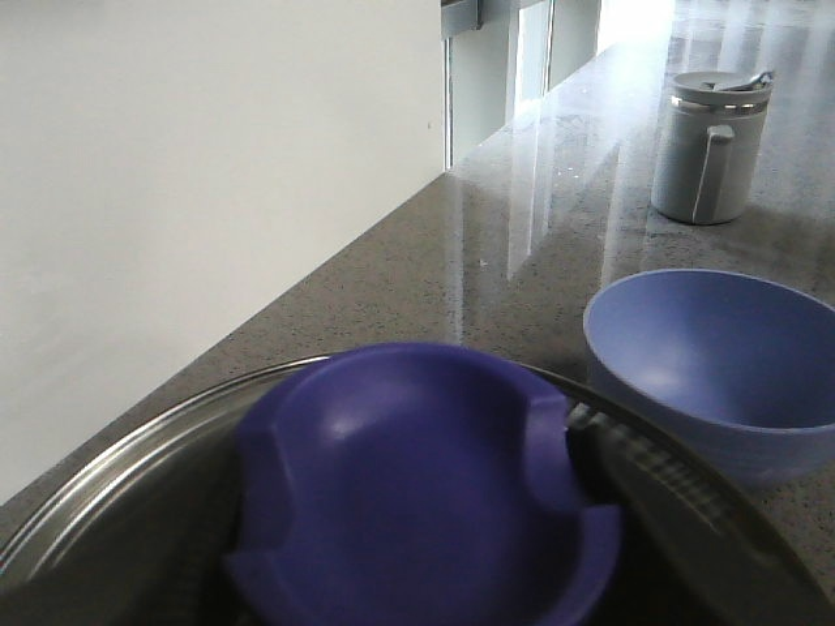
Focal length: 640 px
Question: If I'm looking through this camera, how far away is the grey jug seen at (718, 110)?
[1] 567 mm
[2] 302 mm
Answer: [1]

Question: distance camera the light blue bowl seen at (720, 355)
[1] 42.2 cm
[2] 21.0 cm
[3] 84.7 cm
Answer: [1]

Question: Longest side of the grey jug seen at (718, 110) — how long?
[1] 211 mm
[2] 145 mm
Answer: [2]

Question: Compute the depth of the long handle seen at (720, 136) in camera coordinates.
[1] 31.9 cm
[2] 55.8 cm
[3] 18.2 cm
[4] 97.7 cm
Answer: [2]

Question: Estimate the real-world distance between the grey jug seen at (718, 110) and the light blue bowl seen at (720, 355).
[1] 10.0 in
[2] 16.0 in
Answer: [1]

